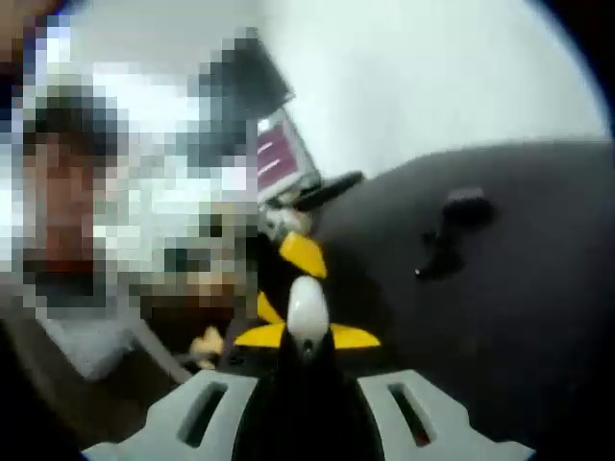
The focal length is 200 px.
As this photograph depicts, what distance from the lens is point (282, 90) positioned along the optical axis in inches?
21.38

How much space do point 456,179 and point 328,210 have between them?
344 millimetres

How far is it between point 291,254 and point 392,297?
8.4cm

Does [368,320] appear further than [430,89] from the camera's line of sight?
No

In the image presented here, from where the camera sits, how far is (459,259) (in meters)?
0.120

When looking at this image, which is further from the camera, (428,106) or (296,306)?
(428,106)

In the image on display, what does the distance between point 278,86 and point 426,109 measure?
0.502m

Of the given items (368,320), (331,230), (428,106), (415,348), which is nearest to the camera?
(415,348)

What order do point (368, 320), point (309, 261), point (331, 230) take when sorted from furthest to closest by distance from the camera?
point (331, 230) → point (309, 261) → point (368, 320)

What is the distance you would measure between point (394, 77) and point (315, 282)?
30.03 inches

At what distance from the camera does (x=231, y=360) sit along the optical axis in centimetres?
6.4

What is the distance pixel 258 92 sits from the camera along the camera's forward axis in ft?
1.834

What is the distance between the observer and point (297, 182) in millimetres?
707

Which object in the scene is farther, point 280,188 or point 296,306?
point 280,188

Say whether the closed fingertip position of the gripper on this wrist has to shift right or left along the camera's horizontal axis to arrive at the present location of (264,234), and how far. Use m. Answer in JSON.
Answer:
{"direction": "left", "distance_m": 0.056}

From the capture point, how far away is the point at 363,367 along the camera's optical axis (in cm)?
6.3

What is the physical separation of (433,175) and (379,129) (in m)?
0.574

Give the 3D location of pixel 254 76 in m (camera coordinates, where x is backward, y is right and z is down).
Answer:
(-0.522, -0.182, -0.524)

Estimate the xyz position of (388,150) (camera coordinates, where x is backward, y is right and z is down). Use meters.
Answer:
(-0.840, 0.375, -0.378)

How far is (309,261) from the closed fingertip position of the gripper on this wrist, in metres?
0.042

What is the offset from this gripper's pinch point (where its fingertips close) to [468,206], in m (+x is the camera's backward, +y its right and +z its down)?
(-0.029, 0.149, -0.080)

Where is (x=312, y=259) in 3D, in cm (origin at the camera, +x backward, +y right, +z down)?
(-15.4, 0.4, 2.2)

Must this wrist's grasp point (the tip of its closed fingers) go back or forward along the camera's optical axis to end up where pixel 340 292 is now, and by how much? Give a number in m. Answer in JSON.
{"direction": "forward", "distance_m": 0.047}

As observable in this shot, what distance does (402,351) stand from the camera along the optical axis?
8.7cm

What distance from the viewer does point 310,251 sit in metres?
0.159

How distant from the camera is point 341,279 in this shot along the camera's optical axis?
195 mm

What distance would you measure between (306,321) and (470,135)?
2.189 feet
